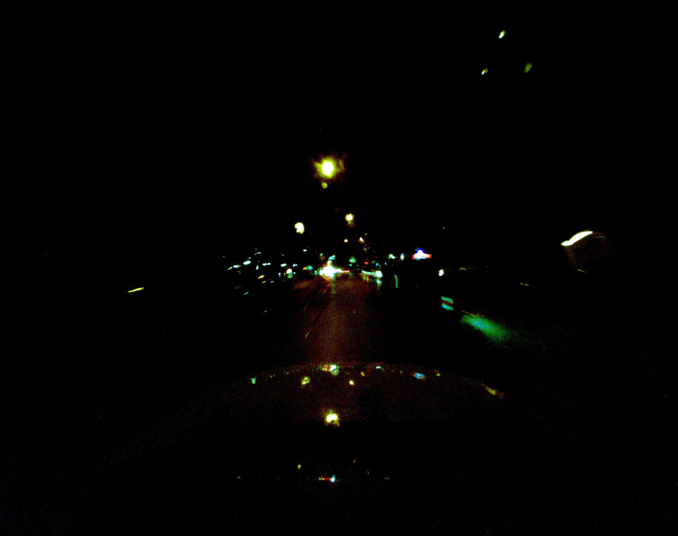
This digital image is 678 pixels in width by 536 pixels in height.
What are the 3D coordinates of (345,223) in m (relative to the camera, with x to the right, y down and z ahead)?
(0.39, -7.87, 46.66)

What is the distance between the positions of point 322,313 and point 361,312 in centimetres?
131

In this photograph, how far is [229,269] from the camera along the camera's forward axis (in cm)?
3187

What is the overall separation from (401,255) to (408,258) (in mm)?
7124

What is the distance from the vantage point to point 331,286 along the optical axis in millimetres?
20530

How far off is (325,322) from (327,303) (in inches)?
137

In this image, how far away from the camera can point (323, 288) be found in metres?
19.3

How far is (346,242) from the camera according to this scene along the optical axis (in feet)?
180

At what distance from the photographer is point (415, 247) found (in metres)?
33.0

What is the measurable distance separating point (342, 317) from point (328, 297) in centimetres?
527

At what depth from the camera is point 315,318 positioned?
7.43 meters

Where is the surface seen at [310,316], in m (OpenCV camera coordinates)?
(-1.05, 1.55, 7.97)

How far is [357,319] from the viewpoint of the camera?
7386 millimetres

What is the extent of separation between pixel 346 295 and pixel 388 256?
29.7 meters

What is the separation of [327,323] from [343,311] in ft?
6.14

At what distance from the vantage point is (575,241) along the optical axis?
1370 centimetres

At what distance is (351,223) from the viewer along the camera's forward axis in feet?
134

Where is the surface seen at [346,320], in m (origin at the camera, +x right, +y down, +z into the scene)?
(0.09, 1.53, 7.24)
